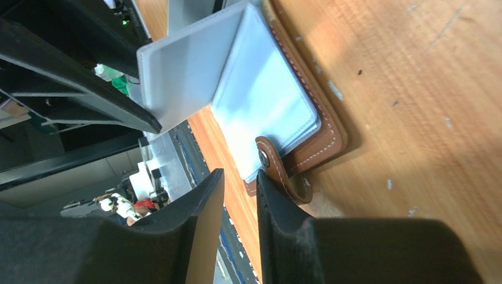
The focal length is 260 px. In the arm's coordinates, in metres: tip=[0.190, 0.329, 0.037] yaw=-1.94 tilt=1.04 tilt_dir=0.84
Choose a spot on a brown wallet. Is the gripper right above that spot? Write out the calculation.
Brown wallet: at (323, 146)
Spot straight below the gripper: (267, 162)
Gap right in the image ≈ 0.047 m
Gap up in the image ≈ 0.041 m
Image right, in the arm's axes = (cos(yaw), sin(yaw)) = (cos(-1.94), sin(-1.94)) = (-0.361, -0.933)
Image up, in the arm's axes = (-sin(yaw), cos(yaw)) = (0.933, -0.361)
Move = gap right × image right + gap up × image up = 0.047 × (-0.361, -0.933) + 0.041 × (0.933, -0.361) = (0.021, -0.059) m
Goal = tip + move = (0.190, 0.329) + (0.021, -0.059) = (0.211, 0.270) m
Distance to move = √(0.021² + (-0.059)²) = 0.063 m
Lined up (within 0.02 m)? 0.063 ≥ 0.02, so no
